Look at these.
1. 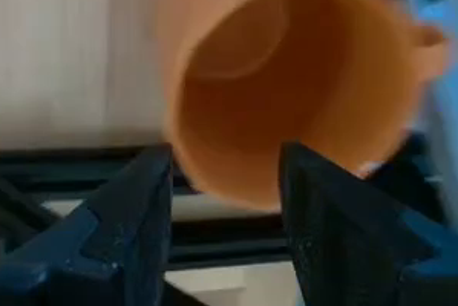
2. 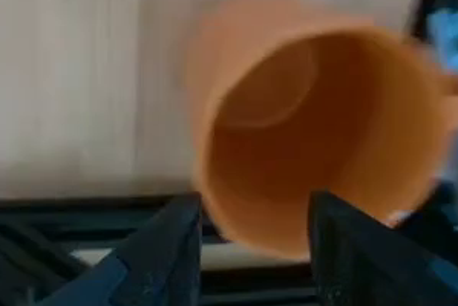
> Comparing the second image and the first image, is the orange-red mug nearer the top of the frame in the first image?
yes
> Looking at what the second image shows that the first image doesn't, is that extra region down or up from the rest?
up
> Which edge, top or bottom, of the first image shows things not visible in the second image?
bottom
